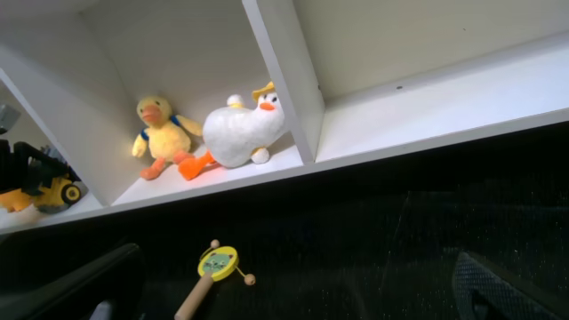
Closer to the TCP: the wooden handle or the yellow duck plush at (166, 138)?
The closer one is the wooden handle.

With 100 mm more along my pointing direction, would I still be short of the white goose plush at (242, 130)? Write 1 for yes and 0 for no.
1

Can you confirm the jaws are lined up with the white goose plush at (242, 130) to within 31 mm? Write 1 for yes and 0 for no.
0

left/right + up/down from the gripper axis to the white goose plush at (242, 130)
Go 53 mm left and 55 mm down.

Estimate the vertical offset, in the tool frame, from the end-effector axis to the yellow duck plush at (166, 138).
You'd move 110 mm down.

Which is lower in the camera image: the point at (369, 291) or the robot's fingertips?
In the camera image, the point at (369, 291) appears lower than the robot's fingertips.

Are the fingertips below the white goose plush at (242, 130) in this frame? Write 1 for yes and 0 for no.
1.

